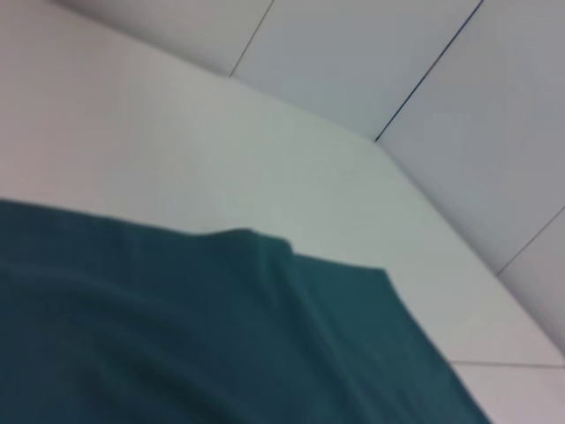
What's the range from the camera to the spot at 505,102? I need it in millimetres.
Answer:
about 964 millimetres
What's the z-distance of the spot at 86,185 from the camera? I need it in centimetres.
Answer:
about 46.0 centimetres
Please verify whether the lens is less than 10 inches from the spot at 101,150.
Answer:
no
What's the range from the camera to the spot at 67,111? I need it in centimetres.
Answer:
about 53.7 centimetres
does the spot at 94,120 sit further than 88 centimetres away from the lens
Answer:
no
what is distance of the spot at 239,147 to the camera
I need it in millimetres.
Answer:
about 711 millimetres
